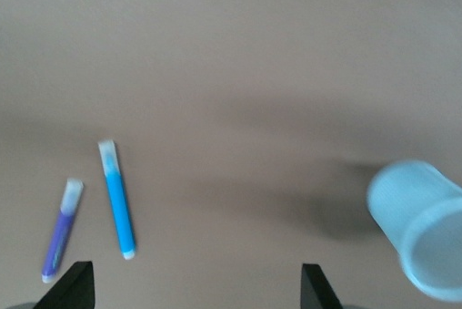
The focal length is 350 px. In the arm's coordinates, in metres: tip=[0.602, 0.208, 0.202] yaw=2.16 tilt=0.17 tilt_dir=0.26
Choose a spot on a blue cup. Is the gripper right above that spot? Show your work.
Blue cup: at (441, 231)
Spot straight below the gripper: (222, 148)
Offset right in the picture ≈ 0.220 m
Offset up in the picture ≈ -0.080 m
Picture right, in the arm's axes = (cos(yaw), sin(yaw)) = (cos(2.16), sin(2.16)) = (-0.556, 0.831)
Picture up, in the arm's axes = (-sin(yaw), cos(yaw)) = (-0.831, -0.556)
Move = offset right × picture right + offset up × picture up = 0.220 × (-0.556, 0.831) + (-0.080) × (-0.831, -0.556) = (-0.056, 0.227) m
New position = tip + move = (0.602, 0.208) + (-0.056, 0.227) = (0.546, 0.435) m
Distance to move = √((-0.056)² + 0.227²) = 0.234 m
Lined up (within 0.02 m)? 0.234 ≥ 0.02, so no
